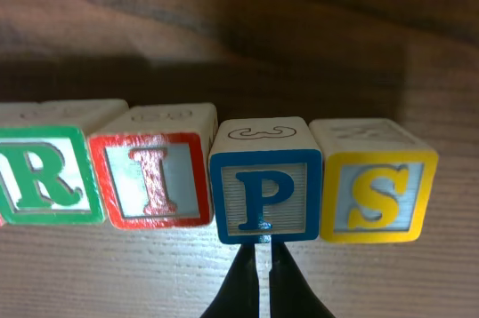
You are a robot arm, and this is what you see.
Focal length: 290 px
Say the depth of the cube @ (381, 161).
Approx. 0.076 m.
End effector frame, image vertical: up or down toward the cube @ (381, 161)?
Up.
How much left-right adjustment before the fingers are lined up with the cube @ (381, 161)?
0.033 m to the right.
